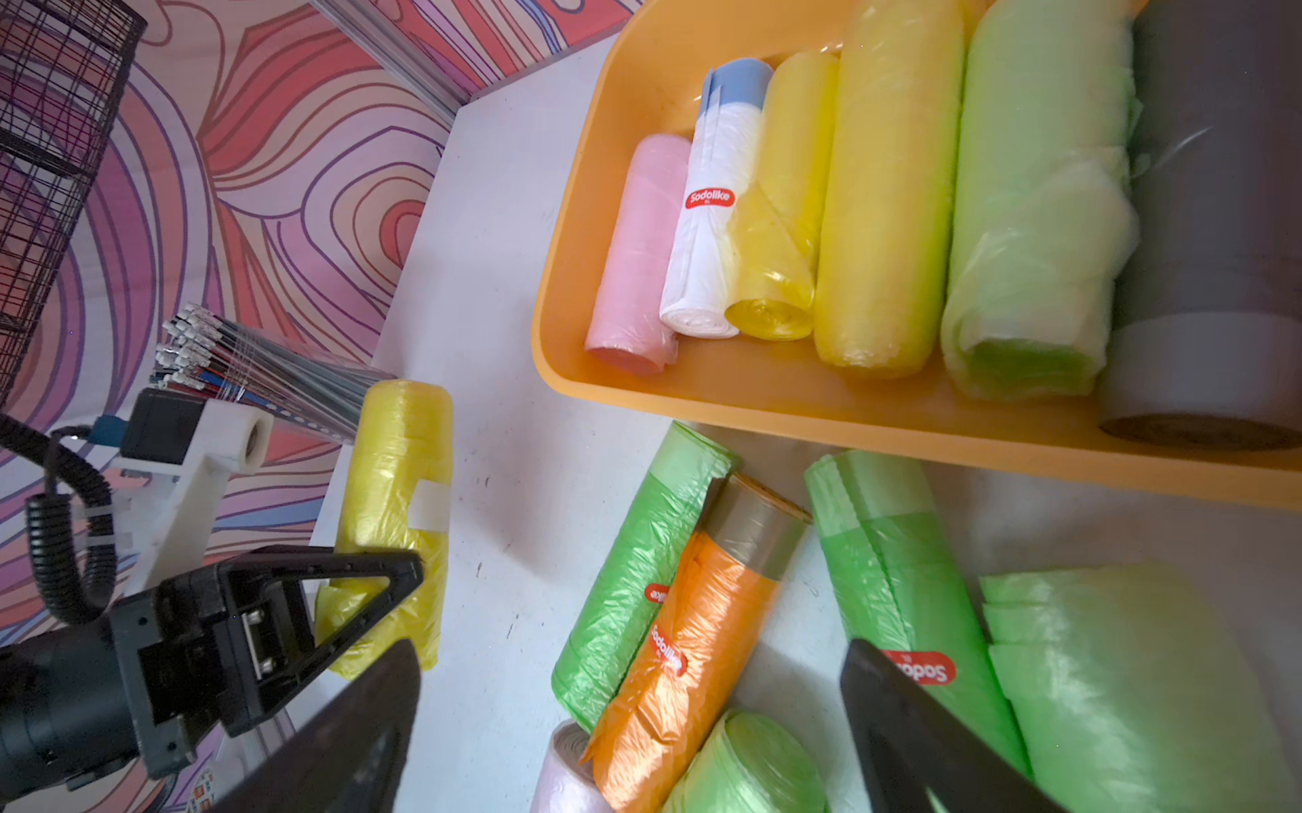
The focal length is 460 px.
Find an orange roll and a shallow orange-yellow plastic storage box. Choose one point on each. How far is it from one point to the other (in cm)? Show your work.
Orange roll: at (666, 706), depth ≈ 20.5 cm
Shallow orange-yellow plastic storage box: at (753, 385), depth ≈ 25.5 cm
Gap across the image ≈ 14.7 cm
Depth gap = 25.5 - 20.5 = 5.0 cm
Distance = √(gap across the image² + depth gap²) = √(14.7² + 5.0²) = 15.5 cm
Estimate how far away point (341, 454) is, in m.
0.560
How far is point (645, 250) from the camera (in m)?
0.273
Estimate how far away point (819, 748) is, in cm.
19.8
